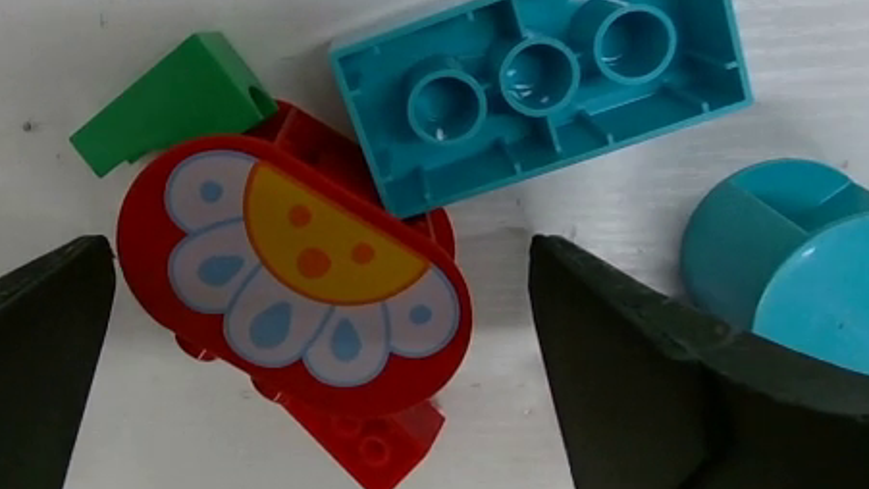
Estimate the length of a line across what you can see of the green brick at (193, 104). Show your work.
Physical size ≈ 3.5 cm
Edge pixels: (105, 174), (246, 63)
Size in pixels = √((246 - 105)² + (174 - 63)²) = 179 px
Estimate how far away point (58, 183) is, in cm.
15.6
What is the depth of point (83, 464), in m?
0.18
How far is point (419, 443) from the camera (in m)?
0.15
